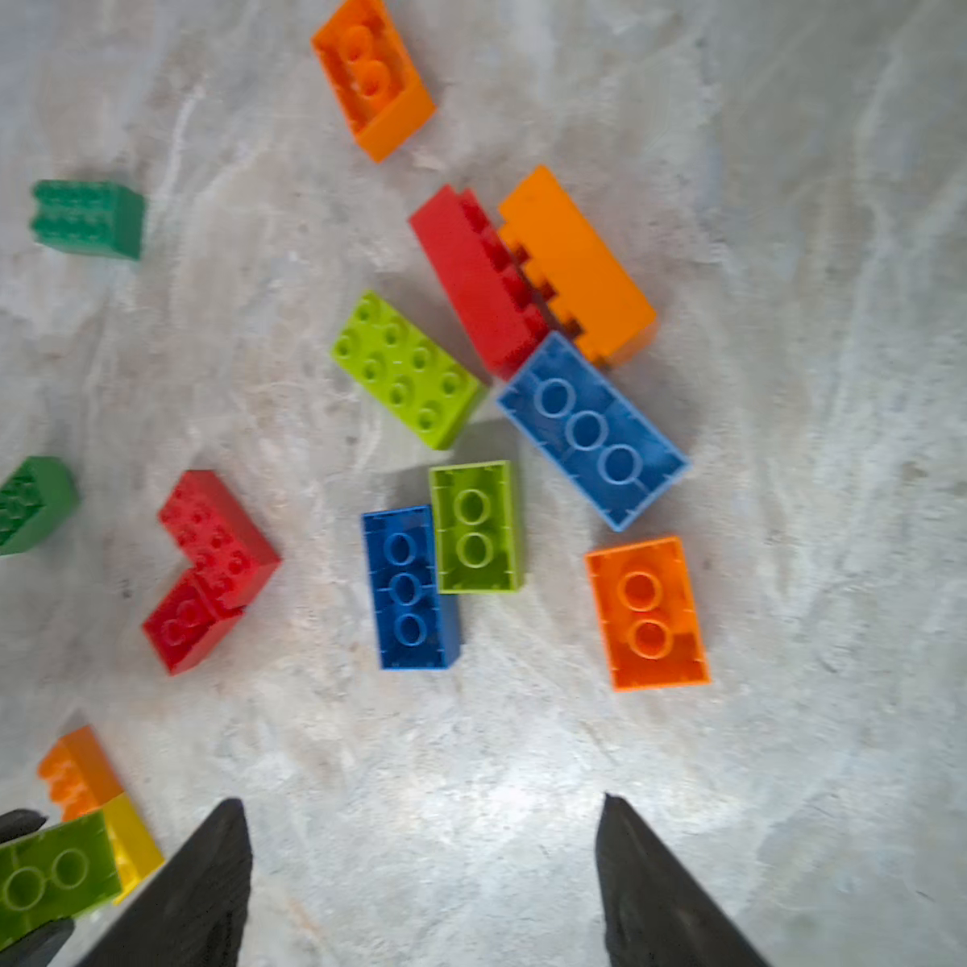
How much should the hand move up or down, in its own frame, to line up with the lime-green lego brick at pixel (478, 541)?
down: 0.021 m

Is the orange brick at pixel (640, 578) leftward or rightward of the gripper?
right

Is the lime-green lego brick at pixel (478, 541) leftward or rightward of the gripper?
right

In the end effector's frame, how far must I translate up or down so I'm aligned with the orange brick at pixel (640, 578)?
down: 0.021 m

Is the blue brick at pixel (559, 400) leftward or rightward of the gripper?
right

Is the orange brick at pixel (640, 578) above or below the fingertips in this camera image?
above

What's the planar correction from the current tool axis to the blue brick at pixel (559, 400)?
right: 0.052 m, then up: 0.032 m

